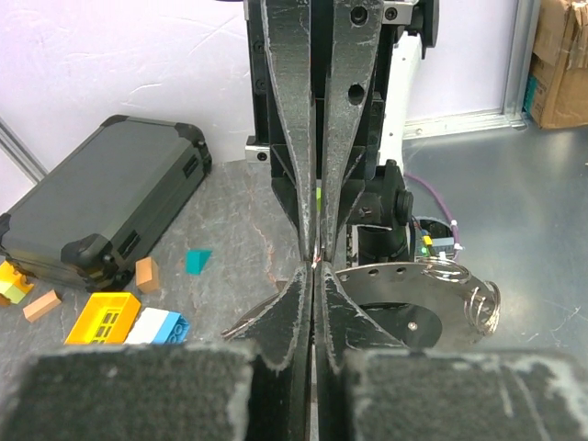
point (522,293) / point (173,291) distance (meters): 0.480
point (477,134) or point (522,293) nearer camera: point (522,293)
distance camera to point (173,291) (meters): 0.607
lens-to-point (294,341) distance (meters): 0.079
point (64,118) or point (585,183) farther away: point (64,118)
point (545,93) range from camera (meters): 0.607
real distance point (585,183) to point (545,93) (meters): 0.162
